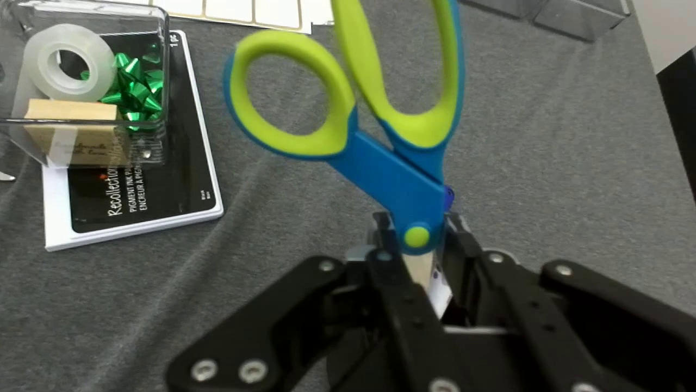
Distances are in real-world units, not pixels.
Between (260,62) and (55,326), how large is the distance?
0.927ft

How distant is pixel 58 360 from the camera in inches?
10.18

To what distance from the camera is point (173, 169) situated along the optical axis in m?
0.321

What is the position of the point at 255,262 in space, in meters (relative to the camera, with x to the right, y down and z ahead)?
(-0.073, 0.051, 0.318)

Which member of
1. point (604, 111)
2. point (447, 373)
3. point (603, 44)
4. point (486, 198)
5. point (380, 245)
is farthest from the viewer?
point (603, 44)

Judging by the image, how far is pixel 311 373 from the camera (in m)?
0.293

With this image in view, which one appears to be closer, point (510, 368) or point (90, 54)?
point (510, 368)

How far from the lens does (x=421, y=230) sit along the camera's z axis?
155mm

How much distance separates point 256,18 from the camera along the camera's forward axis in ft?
1.392

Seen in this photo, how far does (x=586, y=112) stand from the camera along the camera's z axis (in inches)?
19.74

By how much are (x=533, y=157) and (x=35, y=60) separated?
455mm

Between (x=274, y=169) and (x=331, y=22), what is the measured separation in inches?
7.94

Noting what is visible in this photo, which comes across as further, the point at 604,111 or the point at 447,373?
the point at 604,111

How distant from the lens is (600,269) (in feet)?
1.325

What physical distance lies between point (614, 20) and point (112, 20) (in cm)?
60.6

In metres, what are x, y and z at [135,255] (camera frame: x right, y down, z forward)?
(-0.158, 0.042, 0.298)

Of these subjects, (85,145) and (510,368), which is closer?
(510,368)

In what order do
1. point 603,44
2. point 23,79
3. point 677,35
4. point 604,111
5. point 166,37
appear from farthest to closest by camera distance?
point 677,35
point 603,44
point 604,111
point 166,37
point 23,79

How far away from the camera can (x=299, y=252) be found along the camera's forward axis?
32.8 centimetres

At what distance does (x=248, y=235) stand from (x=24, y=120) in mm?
162

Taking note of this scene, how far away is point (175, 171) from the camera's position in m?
0.321

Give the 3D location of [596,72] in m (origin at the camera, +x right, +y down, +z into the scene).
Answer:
(0.336, -0.170, 0.541)

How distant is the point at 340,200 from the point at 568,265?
25.1 centimetres
